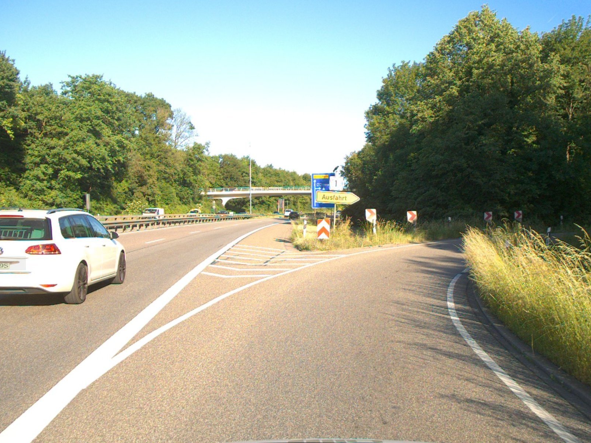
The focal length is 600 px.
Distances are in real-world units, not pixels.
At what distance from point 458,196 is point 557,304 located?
42.5 meters

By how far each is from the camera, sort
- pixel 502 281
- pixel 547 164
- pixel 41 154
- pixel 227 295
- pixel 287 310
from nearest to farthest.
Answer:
pixel 502 281 → pixel 287 310 → pixel 227 295 → pixel 547 164 → pixel 41 154

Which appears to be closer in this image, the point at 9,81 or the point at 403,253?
the point at 403,253

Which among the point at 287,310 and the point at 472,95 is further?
the point at 472,95

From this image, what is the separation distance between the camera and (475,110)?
43.6m

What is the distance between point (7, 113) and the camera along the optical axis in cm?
6027

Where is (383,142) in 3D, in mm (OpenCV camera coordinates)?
(10732, -9140, 72292)

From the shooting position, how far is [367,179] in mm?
58606

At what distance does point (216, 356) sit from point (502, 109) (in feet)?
137

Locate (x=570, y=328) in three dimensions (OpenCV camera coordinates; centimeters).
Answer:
(270, 100, 582)

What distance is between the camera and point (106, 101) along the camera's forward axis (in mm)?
79577

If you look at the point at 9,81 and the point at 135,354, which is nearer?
the point at 135,354

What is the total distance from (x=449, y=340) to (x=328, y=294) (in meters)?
4.25

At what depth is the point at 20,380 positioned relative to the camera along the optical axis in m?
5.45

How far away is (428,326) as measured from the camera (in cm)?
883

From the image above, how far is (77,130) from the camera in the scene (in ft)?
235

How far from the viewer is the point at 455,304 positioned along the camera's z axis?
11.1 meters

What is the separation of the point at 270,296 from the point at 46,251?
166 inches

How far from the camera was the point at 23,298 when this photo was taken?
294 inches

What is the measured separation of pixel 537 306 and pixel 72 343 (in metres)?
5.41

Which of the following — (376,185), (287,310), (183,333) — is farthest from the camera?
(376,185)

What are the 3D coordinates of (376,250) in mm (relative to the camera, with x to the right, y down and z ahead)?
(3361, 1166, 24727)

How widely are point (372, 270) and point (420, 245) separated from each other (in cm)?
1216
